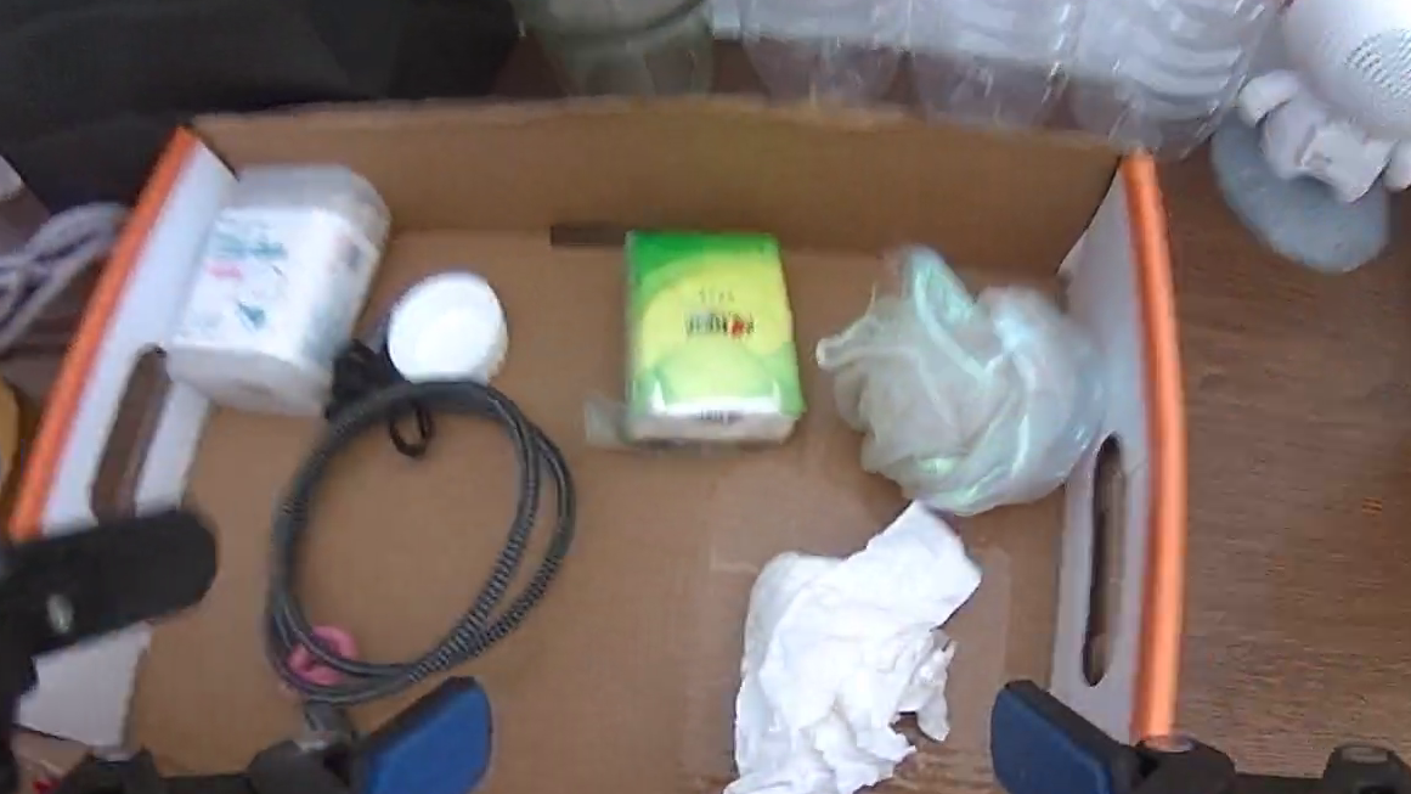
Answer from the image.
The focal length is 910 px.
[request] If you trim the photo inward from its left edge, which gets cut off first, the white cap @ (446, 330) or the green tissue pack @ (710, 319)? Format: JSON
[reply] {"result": "the white cap"}
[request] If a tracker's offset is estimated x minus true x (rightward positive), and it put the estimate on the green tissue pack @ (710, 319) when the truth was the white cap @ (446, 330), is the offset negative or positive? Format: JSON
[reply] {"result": "positive"}
